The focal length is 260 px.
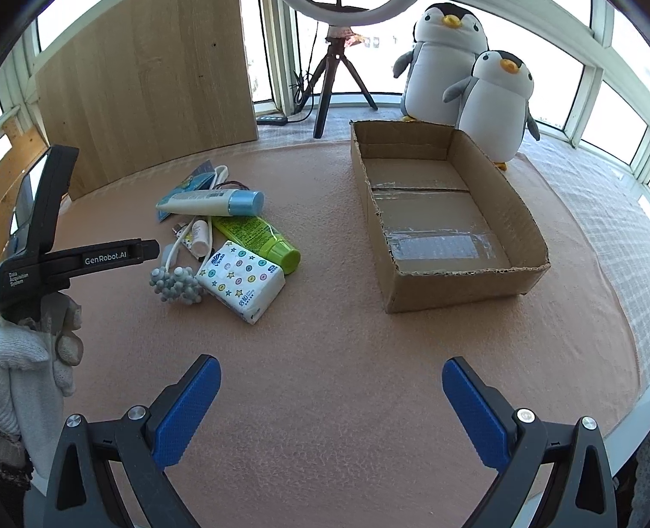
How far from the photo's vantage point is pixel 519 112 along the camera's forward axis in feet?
0.911

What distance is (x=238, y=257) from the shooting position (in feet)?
0.788

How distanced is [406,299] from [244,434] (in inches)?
6.72

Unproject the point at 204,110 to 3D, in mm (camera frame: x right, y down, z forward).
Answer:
(-218, -282, 386)

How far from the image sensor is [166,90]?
0.342 metres

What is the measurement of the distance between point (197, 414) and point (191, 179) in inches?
13.82

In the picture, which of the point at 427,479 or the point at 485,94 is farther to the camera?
the point at 485,94

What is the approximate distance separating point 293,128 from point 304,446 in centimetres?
49.9

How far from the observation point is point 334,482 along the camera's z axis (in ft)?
0.480

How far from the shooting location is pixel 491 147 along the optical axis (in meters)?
0.339

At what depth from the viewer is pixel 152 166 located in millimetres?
441

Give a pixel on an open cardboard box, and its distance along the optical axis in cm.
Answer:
(440,215), 29.1 cm

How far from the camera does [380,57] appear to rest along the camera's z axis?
17.54 inches

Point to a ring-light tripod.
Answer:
(327, 81)

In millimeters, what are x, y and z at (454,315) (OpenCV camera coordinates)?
(120, 47, 222)

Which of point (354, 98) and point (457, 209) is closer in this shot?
point (457, 209)

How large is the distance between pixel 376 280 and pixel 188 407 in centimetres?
20.5

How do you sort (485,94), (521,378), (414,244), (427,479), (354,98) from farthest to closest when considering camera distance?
(354,98)
(485,94)
(414,244)
(521,378)
(427,479)

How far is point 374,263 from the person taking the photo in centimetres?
26.1
